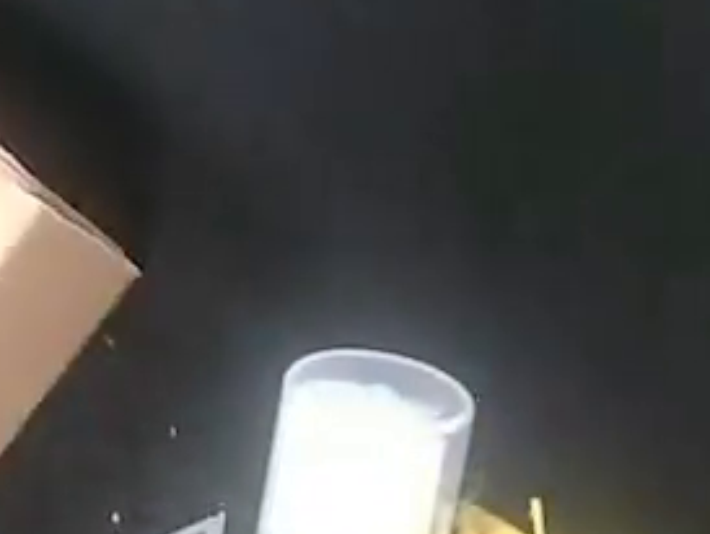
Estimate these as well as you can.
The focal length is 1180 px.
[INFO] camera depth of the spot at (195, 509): 241 millimeters
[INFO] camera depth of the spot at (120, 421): 248 millimeters
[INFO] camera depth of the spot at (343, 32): 261 millimeters
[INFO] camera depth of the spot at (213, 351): 249 millimeters
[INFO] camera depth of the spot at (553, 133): 248 millimeters
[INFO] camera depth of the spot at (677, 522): 225 millimeters
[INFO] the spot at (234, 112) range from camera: 261 millimeters
